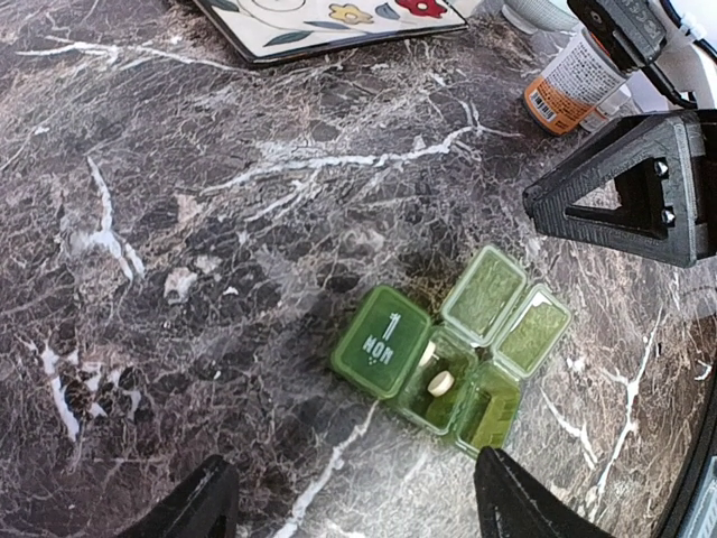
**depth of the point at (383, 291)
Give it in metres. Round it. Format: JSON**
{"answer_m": 0.15}

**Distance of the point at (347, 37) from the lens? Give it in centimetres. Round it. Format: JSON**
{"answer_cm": 21}

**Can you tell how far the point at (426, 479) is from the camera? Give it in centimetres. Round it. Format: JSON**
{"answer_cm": 15}

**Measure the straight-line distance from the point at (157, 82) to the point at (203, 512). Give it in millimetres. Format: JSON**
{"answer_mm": 208}

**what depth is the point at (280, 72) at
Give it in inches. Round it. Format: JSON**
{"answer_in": 8}

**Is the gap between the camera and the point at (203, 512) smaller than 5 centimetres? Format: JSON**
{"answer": false}

